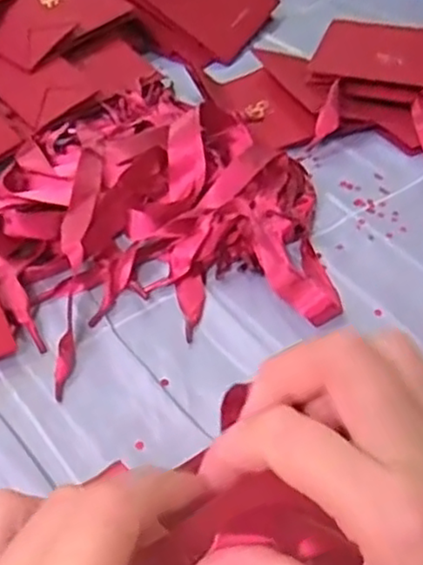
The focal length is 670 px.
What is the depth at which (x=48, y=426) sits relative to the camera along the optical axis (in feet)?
1.248

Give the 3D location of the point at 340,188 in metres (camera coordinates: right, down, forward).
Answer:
(0.106, -0.074, 0.568)

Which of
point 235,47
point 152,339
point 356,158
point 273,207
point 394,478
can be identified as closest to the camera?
point 394,478

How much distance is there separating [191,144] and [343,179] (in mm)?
135

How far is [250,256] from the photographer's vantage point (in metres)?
0.473

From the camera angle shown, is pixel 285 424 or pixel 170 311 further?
pixel 170 311

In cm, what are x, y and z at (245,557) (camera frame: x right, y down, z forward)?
(1.0, 8.2, 18.9)

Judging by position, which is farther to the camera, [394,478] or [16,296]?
[16,296]

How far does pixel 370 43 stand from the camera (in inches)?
26.95

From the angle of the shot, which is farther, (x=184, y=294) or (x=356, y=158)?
(x=356, y=158)

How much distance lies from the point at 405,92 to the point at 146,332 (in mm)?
349

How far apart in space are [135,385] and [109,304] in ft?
0.243

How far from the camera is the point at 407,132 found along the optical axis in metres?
0.612

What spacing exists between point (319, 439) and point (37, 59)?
0.567m

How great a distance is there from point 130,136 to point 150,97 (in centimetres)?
11.6

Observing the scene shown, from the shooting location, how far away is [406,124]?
618mm

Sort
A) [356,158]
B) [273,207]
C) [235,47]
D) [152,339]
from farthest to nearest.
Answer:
[235,47] > [356,158] > [273,207] > [152,339]

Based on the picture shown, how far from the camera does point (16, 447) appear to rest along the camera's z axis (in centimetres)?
36.8

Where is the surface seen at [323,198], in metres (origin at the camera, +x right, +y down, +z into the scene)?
(0.090, -0.065, 0.556)

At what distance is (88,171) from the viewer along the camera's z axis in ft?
1.680

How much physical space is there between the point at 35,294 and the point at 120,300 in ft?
0.199

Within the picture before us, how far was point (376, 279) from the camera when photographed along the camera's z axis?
47.7 centimetres

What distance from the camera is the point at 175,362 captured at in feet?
1.384
